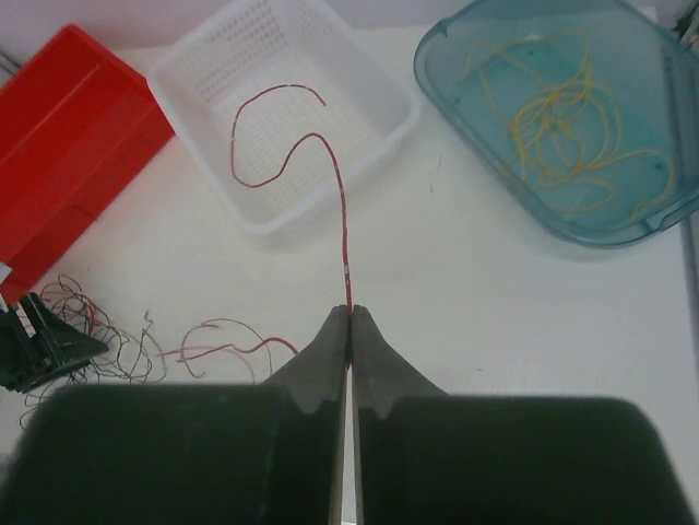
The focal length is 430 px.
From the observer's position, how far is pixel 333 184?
494 mm

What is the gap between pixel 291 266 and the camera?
59.9 centimetres

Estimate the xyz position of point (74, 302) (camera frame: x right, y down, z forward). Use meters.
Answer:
(-0.426, 0.064, 0.648)

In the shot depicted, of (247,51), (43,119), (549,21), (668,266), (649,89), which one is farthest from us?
(43,119)

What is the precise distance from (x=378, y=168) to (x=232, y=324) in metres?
0.301

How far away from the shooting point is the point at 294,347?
0.560 meters

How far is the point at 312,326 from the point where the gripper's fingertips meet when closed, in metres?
0.424

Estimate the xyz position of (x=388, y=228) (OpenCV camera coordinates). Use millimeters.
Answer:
(52, -46, 583)

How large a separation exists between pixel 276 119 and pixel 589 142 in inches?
17.72

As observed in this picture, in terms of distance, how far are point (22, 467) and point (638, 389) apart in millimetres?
572

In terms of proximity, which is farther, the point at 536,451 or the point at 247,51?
the point at 247,51

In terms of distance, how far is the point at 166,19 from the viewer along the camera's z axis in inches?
28.52

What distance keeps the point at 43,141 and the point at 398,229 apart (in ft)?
2.235

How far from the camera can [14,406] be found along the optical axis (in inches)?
24.05

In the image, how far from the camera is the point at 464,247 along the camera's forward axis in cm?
55.2

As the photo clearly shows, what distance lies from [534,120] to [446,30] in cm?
17.1

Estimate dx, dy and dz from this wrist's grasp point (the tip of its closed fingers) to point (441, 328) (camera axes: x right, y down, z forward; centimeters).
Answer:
(11.6, 6.7, 38.0)

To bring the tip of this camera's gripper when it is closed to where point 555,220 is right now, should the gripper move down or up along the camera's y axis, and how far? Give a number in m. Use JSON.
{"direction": "up", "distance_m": 0.062}

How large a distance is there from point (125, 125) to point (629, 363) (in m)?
0.844

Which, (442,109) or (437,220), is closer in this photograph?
(442,109)

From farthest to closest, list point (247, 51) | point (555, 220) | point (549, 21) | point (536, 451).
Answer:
point (247, 51), point (549, 21), point (555, 220), point (536, 451)

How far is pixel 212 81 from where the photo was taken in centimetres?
67.7

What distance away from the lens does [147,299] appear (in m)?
0.627

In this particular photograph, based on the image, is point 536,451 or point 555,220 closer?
point 536,451

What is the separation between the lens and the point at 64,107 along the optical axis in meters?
0.789

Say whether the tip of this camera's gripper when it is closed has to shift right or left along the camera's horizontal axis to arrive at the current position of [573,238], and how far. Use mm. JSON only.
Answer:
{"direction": "right", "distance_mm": 240}

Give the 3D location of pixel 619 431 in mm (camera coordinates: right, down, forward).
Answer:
(20, 13, 31)
